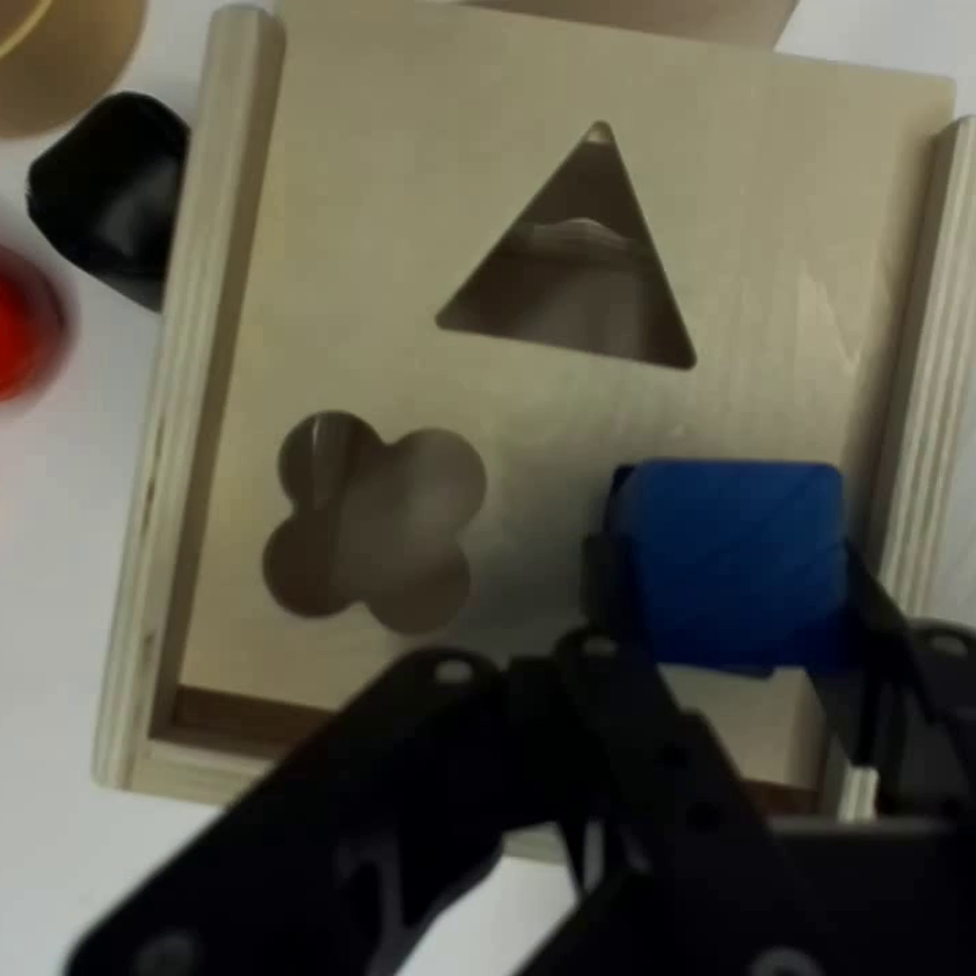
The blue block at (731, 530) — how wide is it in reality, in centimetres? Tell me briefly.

Measured across, the blue block at (731, 530) comes to 3.2 cm.

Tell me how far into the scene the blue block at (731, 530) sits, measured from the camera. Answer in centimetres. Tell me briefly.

The distance from the camera to the blue block at (731, 530) is 14.1 cm.

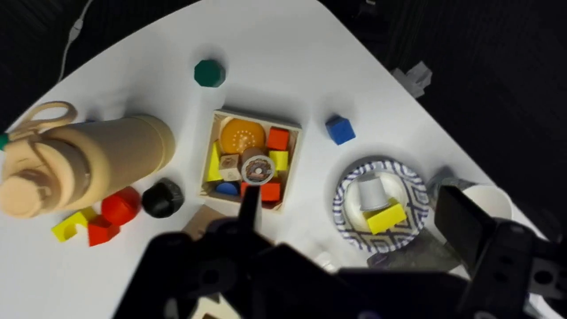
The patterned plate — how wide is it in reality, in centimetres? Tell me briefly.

Measured across, the patterned plate comes to 15.2 cm.

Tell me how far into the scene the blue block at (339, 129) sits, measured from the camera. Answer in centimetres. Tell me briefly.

The distance from the camera to the blue block at (339, 129) is 46.2 cm.

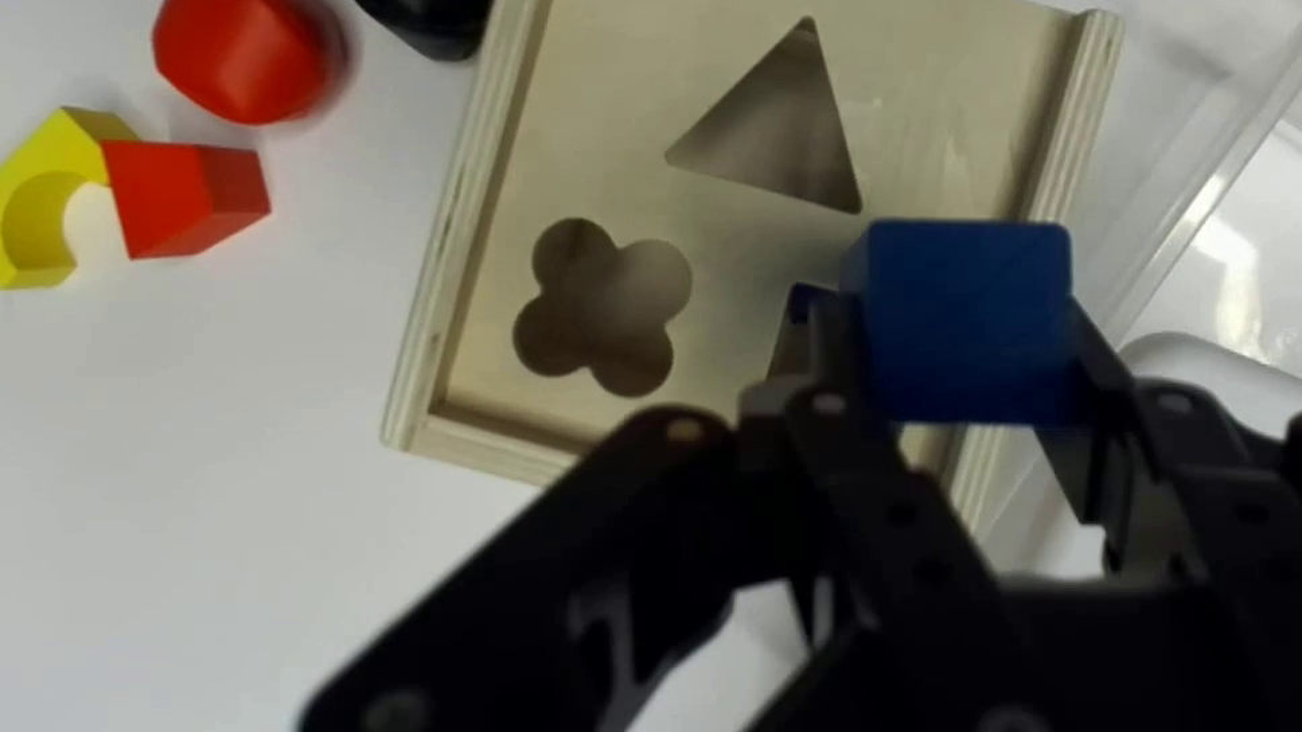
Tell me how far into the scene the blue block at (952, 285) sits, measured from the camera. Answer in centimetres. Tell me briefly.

The distance from the camera to the blue block at (952, 285) is 14.5 cm.

